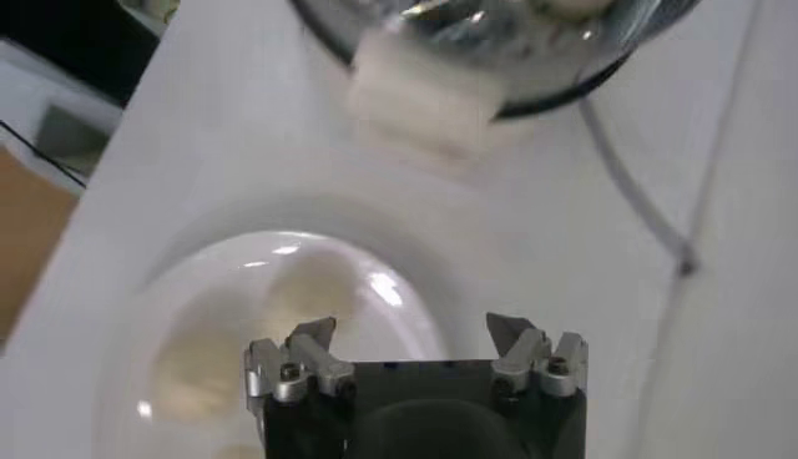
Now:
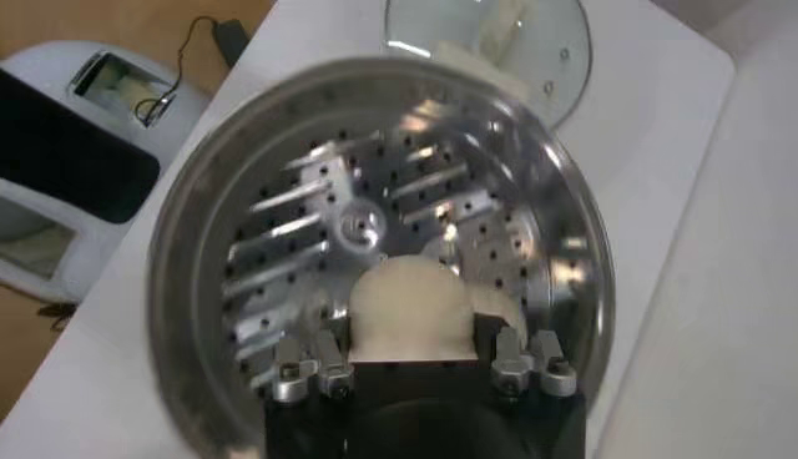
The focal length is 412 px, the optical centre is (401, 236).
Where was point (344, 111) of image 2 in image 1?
out of view
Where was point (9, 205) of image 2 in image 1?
[58, 115]
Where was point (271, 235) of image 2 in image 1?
out of view
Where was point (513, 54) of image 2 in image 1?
out of view
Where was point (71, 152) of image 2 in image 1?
[110, 38]
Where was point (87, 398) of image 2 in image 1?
[166, 158]
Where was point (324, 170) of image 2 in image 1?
out of view
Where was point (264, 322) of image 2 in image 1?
out of view
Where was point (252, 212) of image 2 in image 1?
out of view
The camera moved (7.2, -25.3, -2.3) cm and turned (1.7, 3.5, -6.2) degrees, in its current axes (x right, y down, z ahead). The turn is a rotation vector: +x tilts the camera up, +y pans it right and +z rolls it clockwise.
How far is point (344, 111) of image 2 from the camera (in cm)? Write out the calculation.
Match in image 1: out of view, so can't triangulate
Estimated depth ≈ 33.4 cm
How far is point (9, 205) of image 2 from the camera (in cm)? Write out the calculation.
Match in image 1: (58, 115)
Lens distortion: small
Corrected for the turn = (58, 115) rotated by (-1.7, -3.5, 6.2) degrees = (32, 83)
Disparity in y = 83 − 205 = -122 px
Pixels from centre = 83 − 236 = -153 px
Depth = (focal length × move down − pixels from centre × move ahead) ÷ disparity = (412 × (-25.3) − (-153) × (-2.3)) ÷ (-122) = (-10423.6 − 351.9) ÷ (-122) = -10775.5 ÷ (-122) = 88.3 cm
